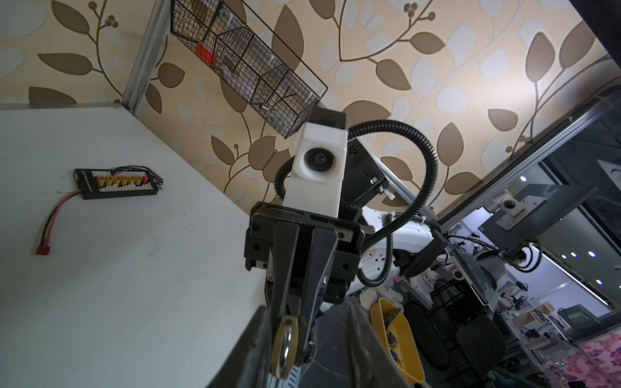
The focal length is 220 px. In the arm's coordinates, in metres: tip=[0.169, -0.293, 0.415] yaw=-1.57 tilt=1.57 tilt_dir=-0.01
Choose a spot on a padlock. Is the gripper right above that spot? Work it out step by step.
Padlock: pixel (285, 346)
Spot straight below the gripper: (277, 346)
Error right in the image ≈ 0.004 m
Error up in the image ≈ 0.001 m
Image right, in the arm's axes = (cos(yaw), sin(yaw)) = (cos(-1.57), sin(-1.57)) = (0.001, -1.000)
Image up, in the arm's axes = (-sin(yaw), cos(yaw)) = (1.000, 0.001)
Move = error right × image right + error up × image up = 0.004 × (0.001, -1.000) + 0.001 × (1.000, 0.001) = (0.001, -0.004) m
Goal = tip + move = (0.169, -0.293) + (0.001, -0.004) = (0.170, -0.297) m
Length of the move = √(0.001² + (-0.004)²) = 0.004 m
Lined up (within 0.02 m)? 0.004 < 0.02, so yes
